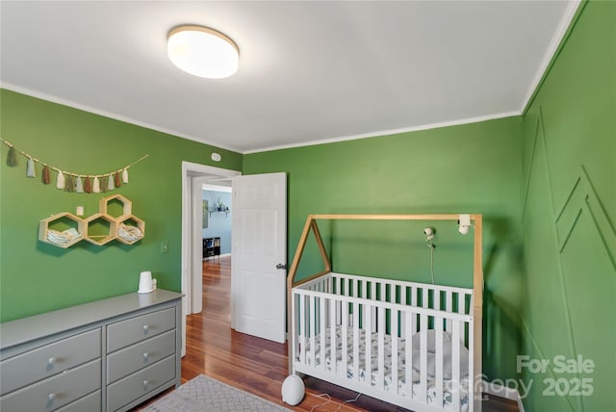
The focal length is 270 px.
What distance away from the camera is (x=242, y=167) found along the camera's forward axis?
3.71m

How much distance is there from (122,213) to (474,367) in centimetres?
292

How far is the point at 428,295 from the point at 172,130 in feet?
9.78

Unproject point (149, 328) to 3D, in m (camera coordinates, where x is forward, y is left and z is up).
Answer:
(2.10, 1.23, -0.96)

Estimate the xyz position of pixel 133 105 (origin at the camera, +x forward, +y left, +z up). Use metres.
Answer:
(2.12, 1.37, 0.79)

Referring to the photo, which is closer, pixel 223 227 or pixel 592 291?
pixel 592 291

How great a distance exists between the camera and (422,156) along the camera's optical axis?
2.60 metres

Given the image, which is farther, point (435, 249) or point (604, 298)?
point (435, 249)

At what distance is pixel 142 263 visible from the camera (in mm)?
2518

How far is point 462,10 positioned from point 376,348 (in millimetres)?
2323

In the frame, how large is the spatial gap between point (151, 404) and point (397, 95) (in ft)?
9.67

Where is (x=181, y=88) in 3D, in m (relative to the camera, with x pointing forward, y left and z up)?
(1.80, 0.84, 0.79)

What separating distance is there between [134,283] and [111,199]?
30.6 inches

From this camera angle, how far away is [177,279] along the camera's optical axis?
9.22ft

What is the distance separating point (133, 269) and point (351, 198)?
7.28 feet

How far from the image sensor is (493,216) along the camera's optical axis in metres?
2.30

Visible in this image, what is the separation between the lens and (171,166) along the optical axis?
2.78 meters

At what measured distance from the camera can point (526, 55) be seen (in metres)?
1.40

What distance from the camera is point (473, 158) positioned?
2.38 m

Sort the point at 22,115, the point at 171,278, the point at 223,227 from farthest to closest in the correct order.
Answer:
1. the point at 223,227
2. the point at 171,278
3. the point at 22,115

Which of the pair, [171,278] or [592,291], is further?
[171,278]

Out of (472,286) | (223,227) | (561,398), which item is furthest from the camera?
(223,227)

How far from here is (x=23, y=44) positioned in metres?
1.34
